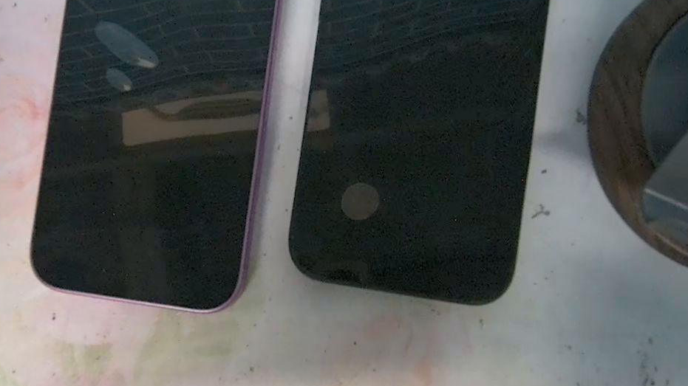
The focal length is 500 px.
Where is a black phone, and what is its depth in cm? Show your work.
Pixel: (411, 174)
Edge pixels: (317, 35), (539, 66)
Size in pixels = sqrt((539 - 317)**2 + (66 - 35)**2) = 224 px
Physical size ~ 7.1 cm
Distance = focal length * physical size / size in pixels = 500 * 7.1 / 224 = 15.8 cm
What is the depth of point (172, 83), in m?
0.163
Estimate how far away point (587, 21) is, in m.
0.165
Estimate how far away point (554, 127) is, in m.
0.164
